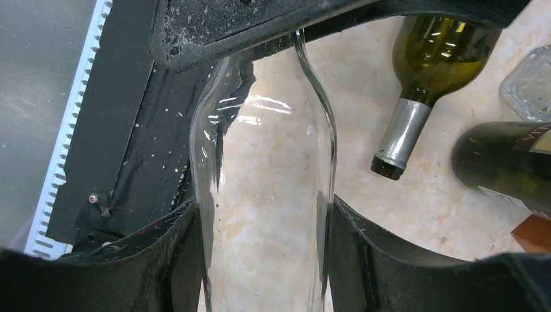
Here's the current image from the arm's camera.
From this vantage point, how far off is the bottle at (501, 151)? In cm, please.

22.8

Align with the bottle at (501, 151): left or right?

right

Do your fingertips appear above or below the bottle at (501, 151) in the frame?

below

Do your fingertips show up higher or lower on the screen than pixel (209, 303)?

higher

